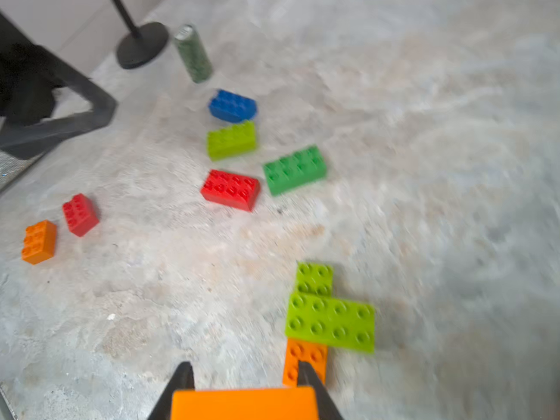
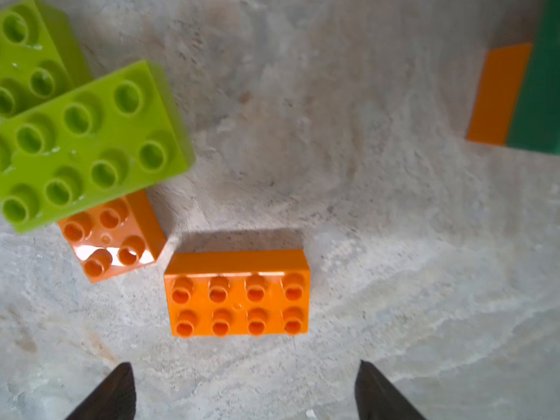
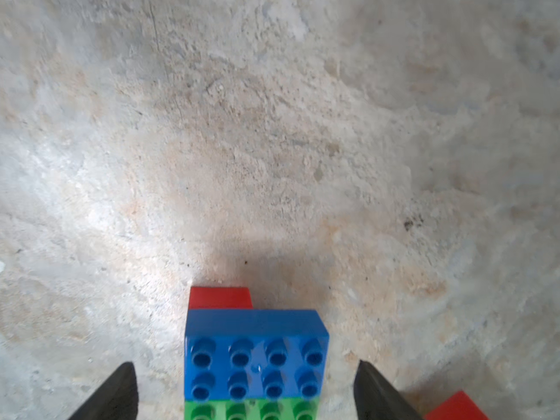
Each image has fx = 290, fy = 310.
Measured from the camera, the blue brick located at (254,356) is 5 inches away.
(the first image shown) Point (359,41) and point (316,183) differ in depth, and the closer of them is point (316,183).
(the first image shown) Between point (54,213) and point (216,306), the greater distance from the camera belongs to point (54,213).
